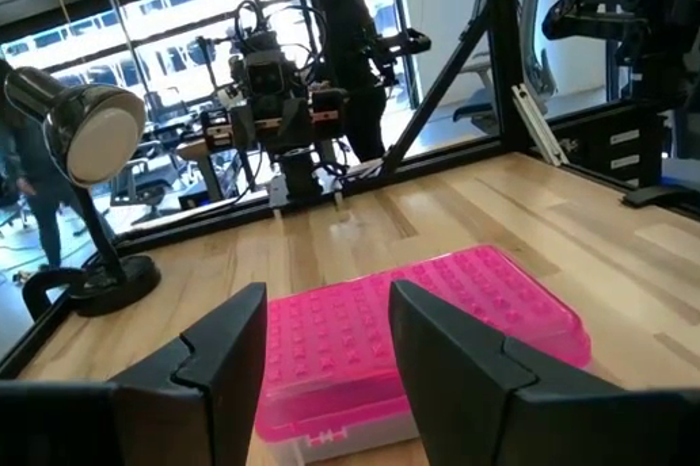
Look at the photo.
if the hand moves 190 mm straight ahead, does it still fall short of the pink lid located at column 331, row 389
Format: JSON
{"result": false}
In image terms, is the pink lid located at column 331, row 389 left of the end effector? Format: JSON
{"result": false}
